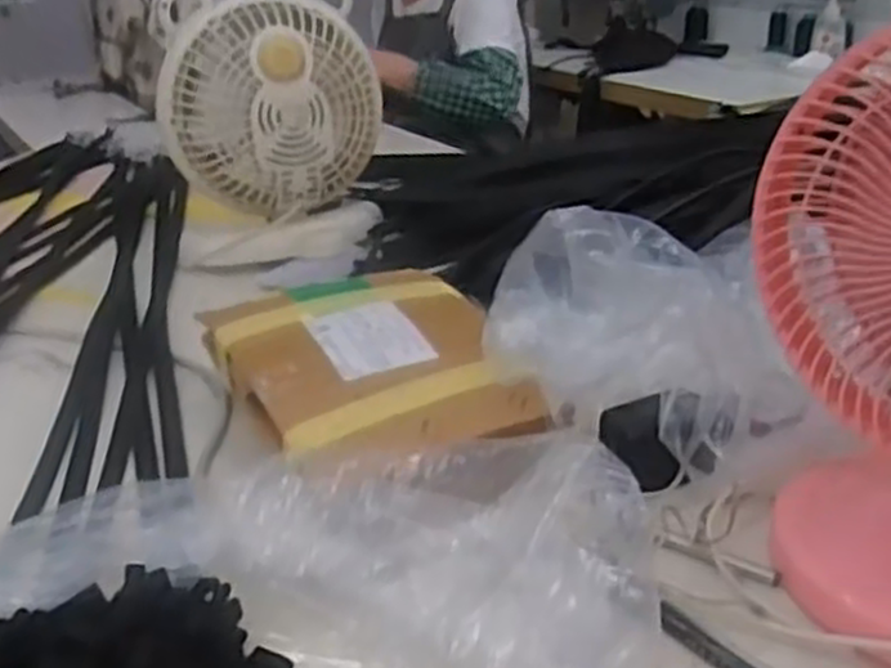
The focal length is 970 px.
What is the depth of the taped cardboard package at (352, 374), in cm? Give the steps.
Endpoints: (197, 315), (547, 423)
True size ~ 25.3 cm
Size in the image = sqrt((547 - 197)**2 + (423 - 315)**2) = 366 px
Depth = focal length * true size / size in the image = 970 * 25.3 / 366 = 67.1 cm
